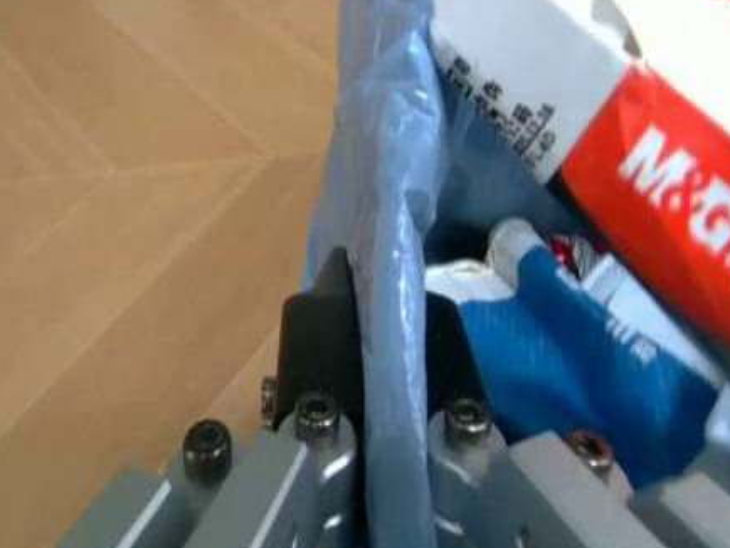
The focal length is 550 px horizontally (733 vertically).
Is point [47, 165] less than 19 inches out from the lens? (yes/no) No.
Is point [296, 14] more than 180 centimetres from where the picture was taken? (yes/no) No.
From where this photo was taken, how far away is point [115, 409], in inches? 20.3 inches.
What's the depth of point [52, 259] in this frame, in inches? 23.5 inches.
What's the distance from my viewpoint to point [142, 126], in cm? 69.8 centimetres.
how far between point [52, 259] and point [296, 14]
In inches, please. 17.0 inches.
